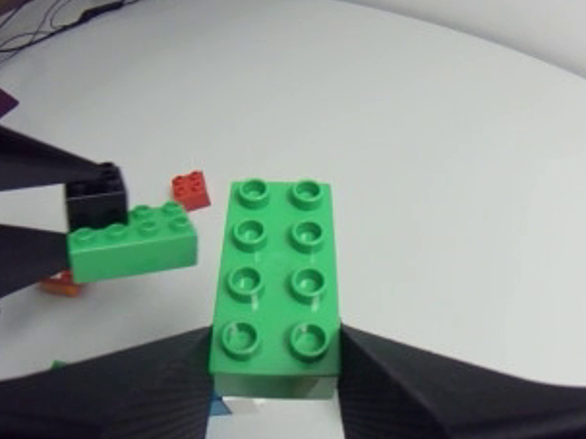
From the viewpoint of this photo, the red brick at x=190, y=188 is 0.40m away.
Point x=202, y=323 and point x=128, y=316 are 0.07m apart.
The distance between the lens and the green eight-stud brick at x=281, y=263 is 0.12m.
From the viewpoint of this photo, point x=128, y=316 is 0.34m away.
